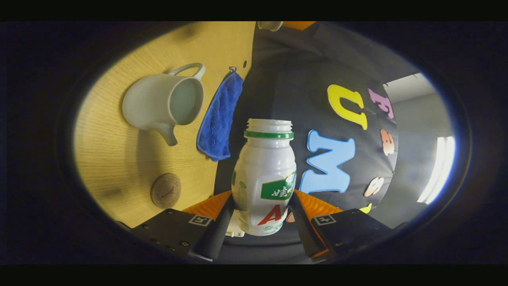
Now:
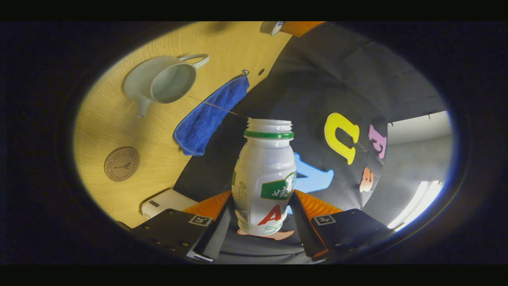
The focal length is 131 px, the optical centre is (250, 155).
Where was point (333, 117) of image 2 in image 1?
[331, 89]
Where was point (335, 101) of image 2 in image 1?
[327, 74]
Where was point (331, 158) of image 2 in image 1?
[346, 127]
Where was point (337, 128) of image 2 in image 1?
[340, 98]
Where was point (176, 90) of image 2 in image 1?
[191, 107]
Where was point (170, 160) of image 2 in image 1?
[204, 171]
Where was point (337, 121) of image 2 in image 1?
[337, 92]
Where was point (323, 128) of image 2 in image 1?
[327, 101]
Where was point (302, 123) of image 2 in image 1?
[306, 100]
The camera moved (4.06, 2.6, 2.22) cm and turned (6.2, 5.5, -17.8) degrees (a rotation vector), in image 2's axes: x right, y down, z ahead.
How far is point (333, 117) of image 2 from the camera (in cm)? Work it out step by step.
Same point in image 1: (331, 89)
Lens distortion: too large to triangulate
Depth ≈ 58.3 cm
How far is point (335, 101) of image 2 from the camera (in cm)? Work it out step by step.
Same point in image 1: (327, 74)
Lens distortion: too large to triangulate
Depth ≈ 58.6 cm
